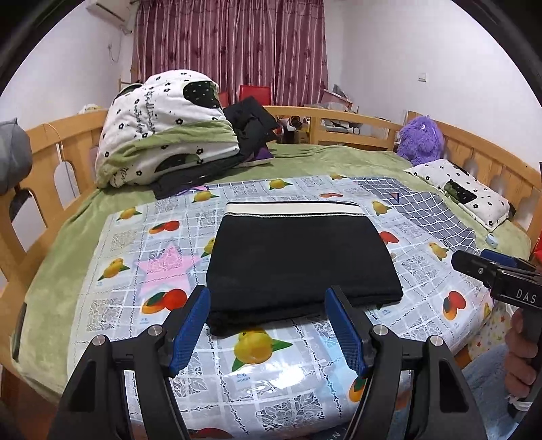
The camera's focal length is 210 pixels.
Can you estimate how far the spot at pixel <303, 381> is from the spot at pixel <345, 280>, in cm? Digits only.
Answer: 16.6
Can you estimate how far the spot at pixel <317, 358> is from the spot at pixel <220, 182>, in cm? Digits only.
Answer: 63.2
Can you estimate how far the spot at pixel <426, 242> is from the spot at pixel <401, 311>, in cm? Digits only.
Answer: 26.4
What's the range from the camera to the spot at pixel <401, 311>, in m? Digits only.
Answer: 0.284
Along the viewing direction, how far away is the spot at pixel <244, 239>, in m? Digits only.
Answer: 0.388
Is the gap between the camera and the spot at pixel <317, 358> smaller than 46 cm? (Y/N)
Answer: Y
